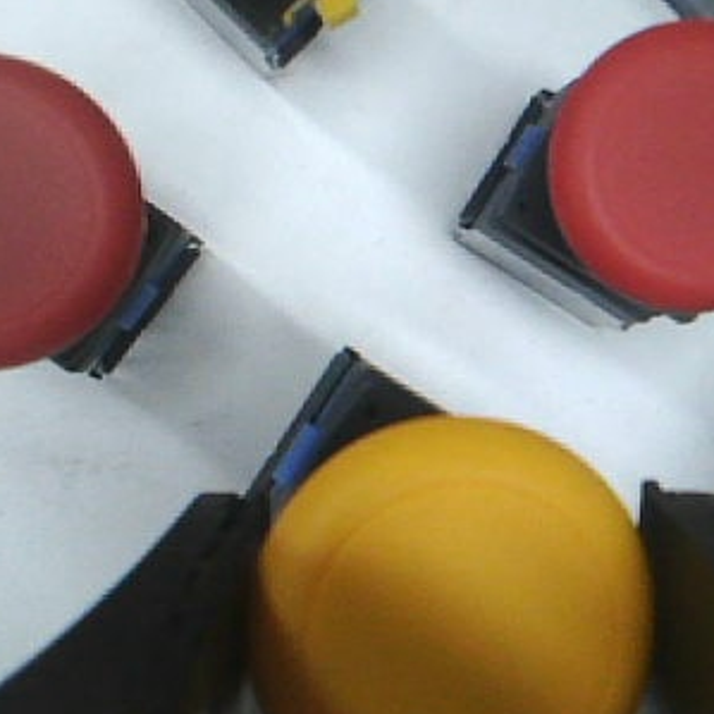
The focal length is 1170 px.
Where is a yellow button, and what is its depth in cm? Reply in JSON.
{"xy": [447, 607], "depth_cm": 10.8}
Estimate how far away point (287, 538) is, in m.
0.11
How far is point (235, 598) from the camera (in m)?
0.11
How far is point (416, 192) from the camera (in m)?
0.22
